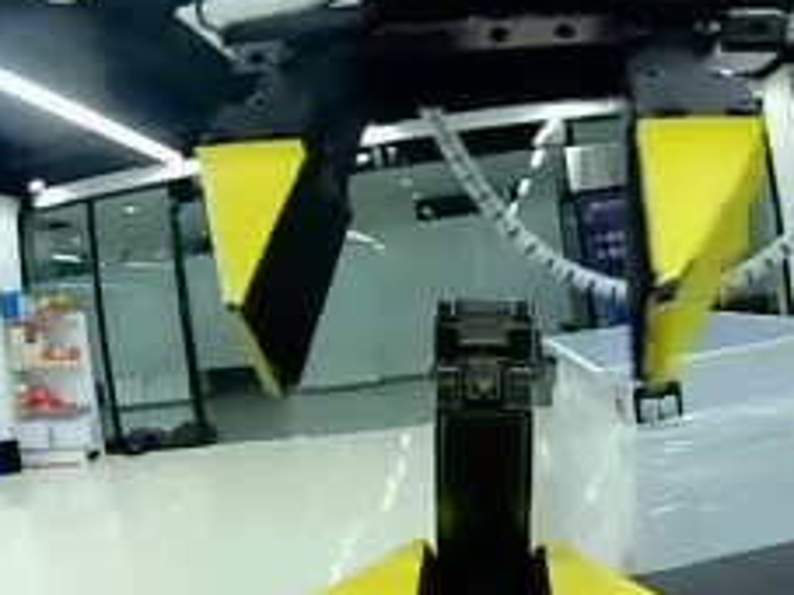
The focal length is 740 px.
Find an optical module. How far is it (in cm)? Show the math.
Pixel: (487, 418)
Edges: (435, 479), (533, 479)
Size in pixels = 533 - 435 = 98 px
Actual size ≈ 1.4 cm
Depth = focal length * actual size / size in pixels = 740 * 1.4 / 98 = 10.6 cm
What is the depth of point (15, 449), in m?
4.861
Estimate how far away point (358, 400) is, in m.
5.351
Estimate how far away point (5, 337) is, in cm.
511.5
